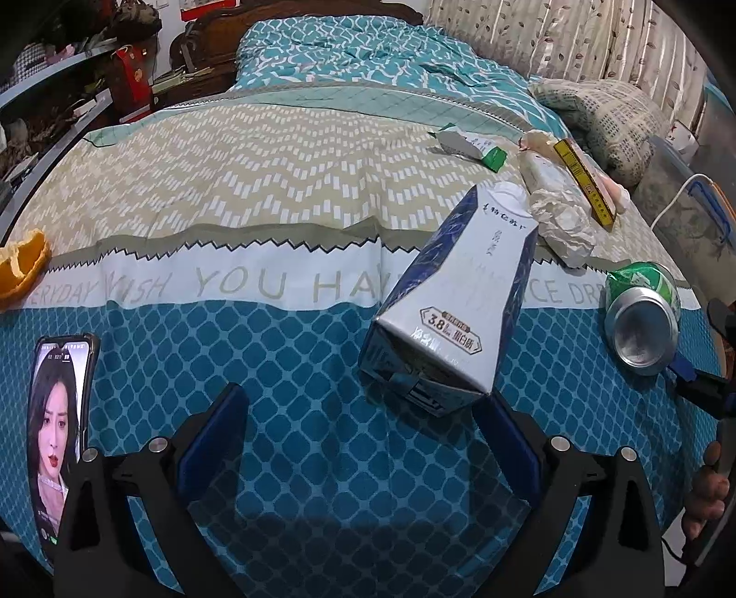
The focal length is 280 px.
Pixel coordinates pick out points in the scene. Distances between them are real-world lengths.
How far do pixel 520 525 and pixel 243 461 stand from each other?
5.24 inches

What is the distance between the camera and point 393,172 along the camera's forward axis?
229mm

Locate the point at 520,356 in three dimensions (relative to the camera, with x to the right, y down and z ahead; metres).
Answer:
(0.089, 0.027, 0.140)

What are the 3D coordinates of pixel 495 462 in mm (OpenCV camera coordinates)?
(63, 72, 108)

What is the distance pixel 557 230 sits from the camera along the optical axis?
7.06 inches

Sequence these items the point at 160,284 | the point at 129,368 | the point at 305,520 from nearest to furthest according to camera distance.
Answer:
the point at 305,520 < the point at 129,368 < the point at 160,284

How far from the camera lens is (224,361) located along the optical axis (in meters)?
0.119

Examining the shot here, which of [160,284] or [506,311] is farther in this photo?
[160,284]

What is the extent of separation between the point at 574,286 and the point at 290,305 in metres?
0.209

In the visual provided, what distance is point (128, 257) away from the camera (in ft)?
0.475

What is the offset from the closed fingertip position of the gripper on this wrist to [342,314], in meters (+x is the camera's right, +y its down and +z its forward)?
(-0.009, -0.032, 0.009)

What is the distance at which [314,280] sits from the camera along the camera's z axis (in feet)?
0.493

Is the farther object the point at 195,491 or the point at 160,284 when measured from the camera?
the point at 160,284

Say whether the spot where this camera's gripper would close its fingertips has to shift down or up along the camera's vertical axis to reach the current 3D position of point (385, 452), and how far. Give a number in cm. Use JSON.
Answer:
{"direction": "down", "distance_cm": 2.6}

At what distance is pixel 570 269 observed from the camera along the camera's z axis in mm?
188

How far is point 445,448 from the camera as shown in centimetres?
11.1

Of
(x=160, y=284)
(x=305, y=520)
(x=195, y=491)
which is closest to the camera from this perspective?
(x=195, y=491)

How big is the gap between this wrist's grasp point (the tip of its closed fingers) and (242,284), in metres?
0.081

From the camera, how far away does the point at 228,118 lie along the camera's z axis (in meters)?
0.274

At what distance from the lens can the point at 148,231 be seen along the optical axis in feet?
0.530

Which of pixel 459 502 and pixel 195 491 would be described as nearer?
pixel 195 491

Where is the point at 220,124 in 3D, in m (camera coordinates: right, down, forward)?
(-0.179, -0.235, 0.269)

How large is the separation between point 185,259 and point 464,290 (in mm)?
156

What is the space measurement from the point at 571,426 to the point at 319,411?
140mm

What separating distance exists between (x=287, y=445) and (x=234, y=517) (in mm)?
42

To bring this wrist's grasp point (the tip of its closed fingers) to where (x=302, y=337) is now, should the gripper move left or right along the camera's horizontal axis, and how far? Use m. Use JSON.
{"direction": "left", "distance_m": 0.028}

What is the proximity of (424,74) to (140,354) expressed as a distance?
3.409 ft
